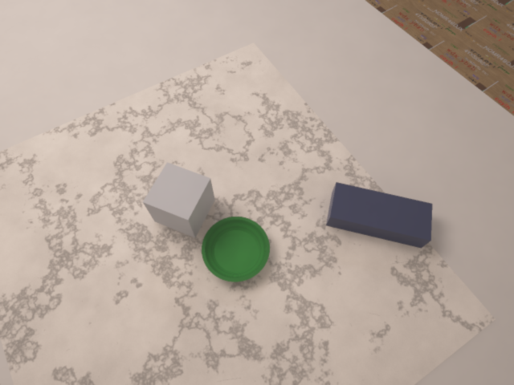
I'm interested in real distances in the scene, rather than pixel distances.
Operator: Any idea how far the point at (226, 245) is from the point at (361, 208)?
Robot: 6.2 in.
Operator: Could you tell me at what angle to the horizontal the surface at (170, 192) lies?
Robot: 0 deg.
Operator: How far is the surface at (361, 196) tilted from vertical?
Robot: 90 deg.
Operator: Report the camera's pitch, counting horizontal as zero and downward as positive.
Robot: 63 deg.
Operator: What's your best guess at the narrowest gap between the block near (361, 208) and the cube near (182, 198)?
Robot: 5.3 in.
